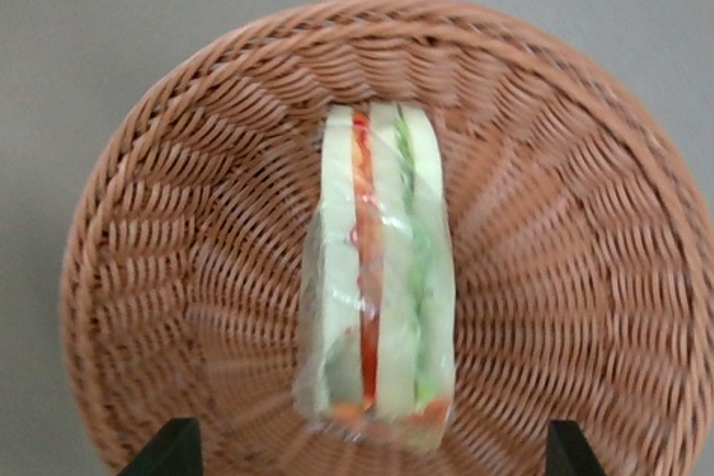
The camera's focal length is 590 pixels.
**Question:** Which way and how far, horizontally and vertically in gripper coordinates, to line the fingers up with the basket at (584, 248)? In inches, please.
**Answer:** Right by 3.6 inches and up by 1.1 inches

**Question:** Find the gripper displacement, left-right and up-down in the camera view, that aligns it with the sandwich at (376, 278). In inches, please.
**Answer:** Left by 0.1 inches and up by 1.2 inches

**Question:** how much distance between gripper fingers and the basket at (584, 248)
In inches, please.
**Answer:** 6.3 inches

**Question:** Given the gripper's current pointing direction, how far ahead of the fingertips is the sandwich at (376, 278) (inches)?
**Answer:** 1.9 inches

